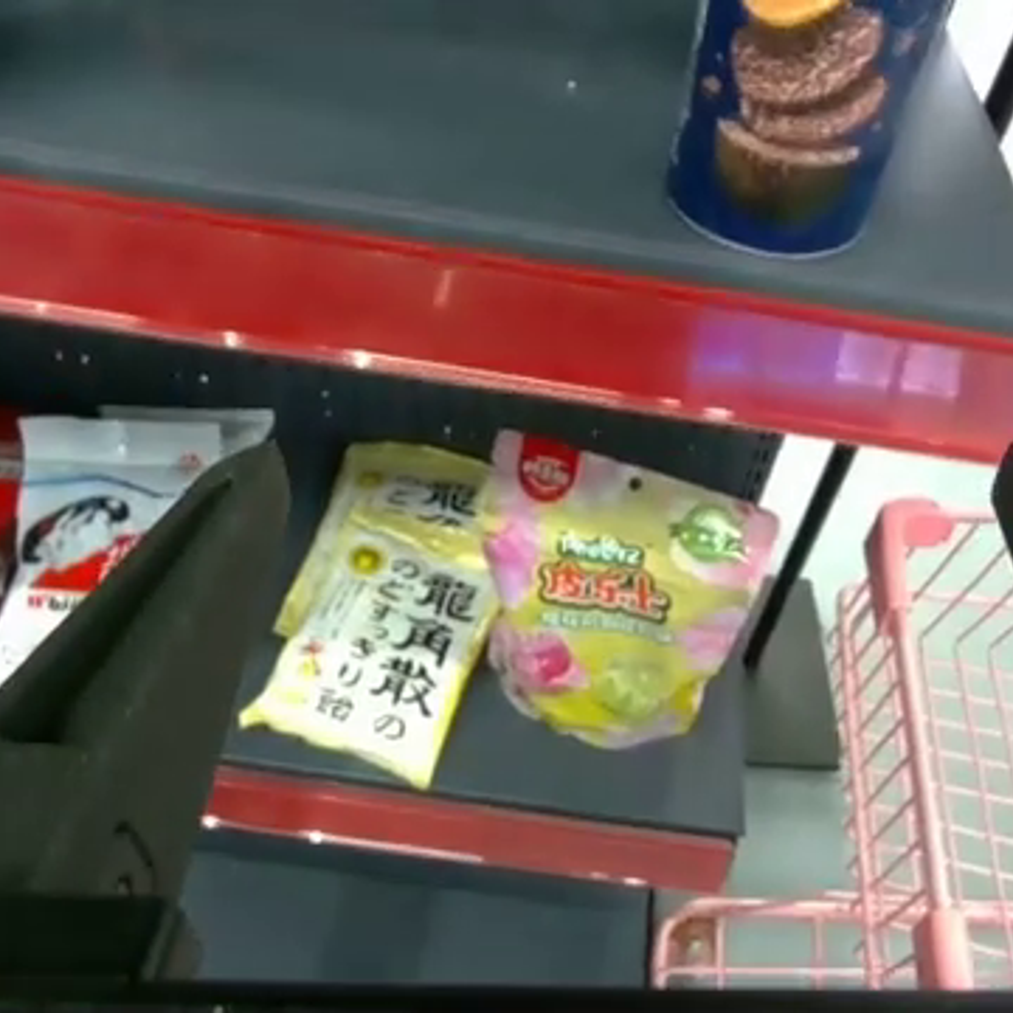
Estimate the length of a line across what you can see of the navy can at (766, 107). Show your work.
Physical span ≈ 5.8 cm
Endpoints: (691, 92), (892, 134)
Apparent span = √((892 − 691)² + (134 − 92)²) = 205 px
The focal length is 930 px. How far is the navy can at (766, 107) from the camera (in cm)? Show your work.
Distance = focal length × physical span / apparent span = 930 × 5.8 / 205 = 26.3 cm
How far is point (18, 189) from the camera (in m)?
0.279
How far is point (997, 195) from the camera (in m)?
0.334
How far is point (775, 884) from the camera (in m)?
1.110
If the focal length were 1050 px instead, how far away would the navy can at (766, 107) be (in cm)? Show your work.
Distance = focal length × physical span / apparent span = 1050 × 5.8 / 205 = 29.7 cm
